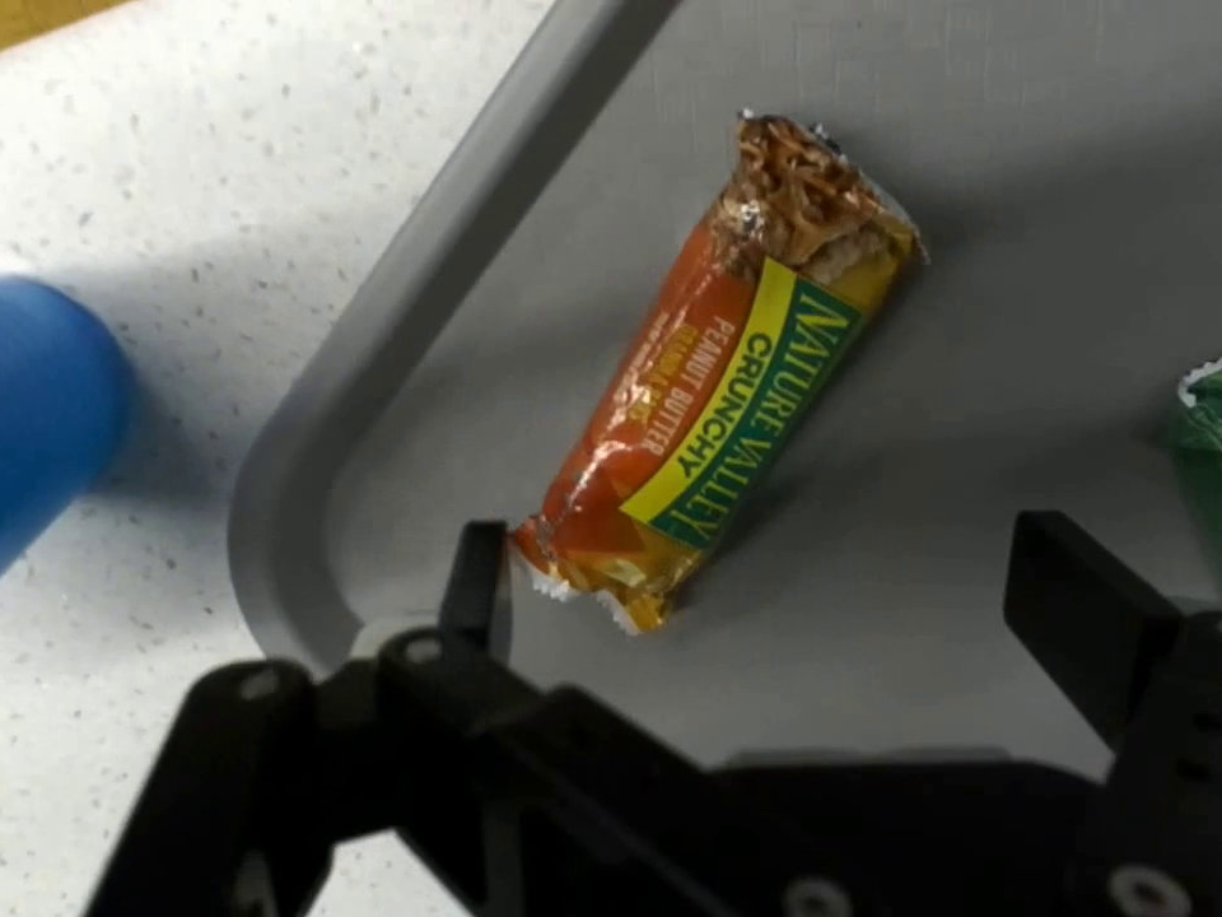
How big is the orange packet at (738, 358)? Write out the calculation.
Physical span ≈ 12.1 cm
Endpoints: (606, 604), (846, 158)
Span in the image = √((846 − 606)² + (604 − 158)²) = 506 px
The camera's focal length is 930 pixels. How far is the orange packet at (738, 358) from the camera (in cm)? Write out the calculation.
Depth = focal length × physical span ÷ span in the image = 930 × 12.1 ÷ 506 = 22.2 cm
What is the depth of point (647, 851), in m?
0.075
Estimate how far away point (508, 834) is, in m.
0.093
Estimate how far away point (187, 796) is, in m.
0.089
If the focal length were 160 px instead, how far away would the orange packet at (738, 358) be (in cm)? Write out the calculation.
Depth = focal length × physical span ÷ span in the image = 160 × 12.1 ÷ 506 = 3.8 cm
